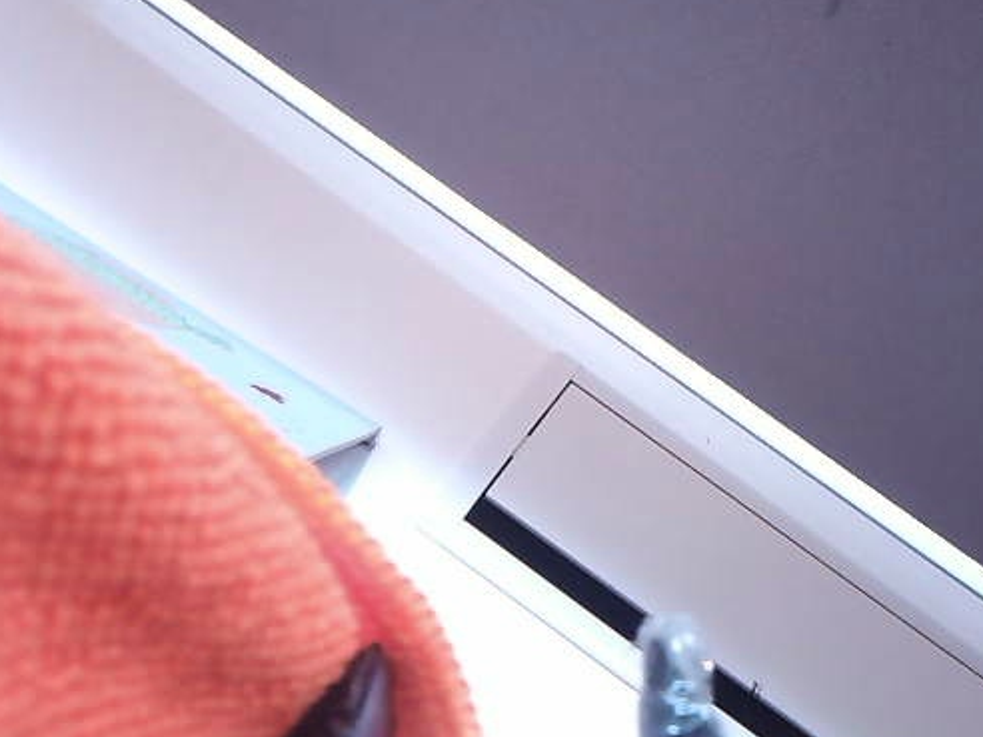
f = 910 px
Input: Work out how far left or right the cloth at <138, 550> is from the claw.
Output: Left: 2.7 cm.
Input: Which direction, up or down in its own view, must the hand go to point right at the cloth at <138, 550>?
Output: Up.
